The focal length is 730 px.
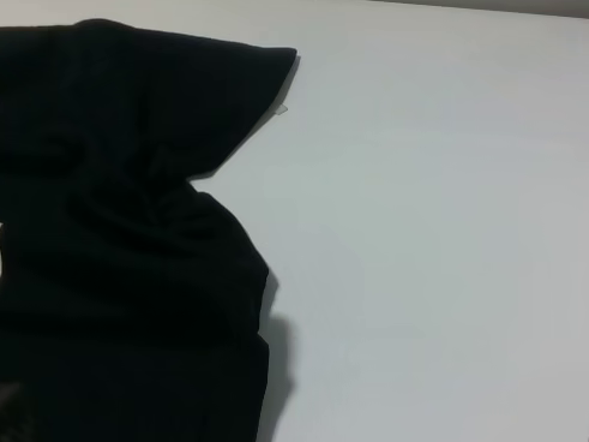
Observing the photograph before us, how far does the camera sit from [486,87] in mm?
567

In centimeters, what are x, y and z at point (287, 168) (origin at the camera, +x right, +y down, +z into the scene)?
(-0.5, -3.6, 50.3)

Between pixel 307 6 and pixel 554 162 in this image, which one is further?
pixel 307 6

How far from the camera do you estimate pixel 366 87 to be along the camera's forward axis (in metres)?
0.568

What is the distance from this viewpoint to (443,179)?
0.494 meters

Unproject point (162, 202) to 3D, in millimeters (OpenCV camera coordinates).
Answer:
(-87, -12, 485)

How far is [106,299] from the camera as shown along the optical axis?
1.415ft

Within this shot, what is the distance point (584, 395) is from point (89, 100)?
1.254ft

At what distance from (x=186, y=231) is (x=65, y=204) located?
81 millimetres

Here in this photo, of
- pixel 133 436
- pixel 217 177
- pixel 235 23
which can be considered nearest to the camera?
pixel 133 436

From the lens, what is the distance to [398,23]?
24.72 inches

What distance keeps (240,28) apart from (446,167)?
0.760 feet

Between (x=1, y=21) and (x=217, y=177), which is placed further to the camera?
(x=1, y=21)

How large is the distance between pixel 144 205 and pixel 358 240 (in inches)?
5.57

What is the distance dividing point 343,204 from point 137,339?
6.18 inches

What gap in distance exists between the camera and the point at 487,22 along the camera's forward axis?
629 millimetres

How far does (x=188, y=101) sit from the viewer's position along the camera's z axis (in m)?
0.546

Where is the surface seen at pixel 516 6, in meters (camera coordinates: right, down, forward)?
(0.197, -0.190, 0.664)

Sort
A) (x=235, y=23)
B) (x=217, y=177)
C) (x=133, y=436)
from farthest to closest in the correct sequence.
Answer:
(x=235, y=23) → (x=217, y=177) → (x=133, y=436)

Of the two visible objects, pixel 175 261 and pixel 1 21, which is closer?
pixel 175 261

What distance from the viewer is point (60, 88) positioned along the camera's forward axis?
54.4cm

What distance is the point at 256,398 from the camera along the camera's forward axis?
15.07 inches

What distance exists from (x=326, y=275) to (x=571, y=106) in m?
0.248
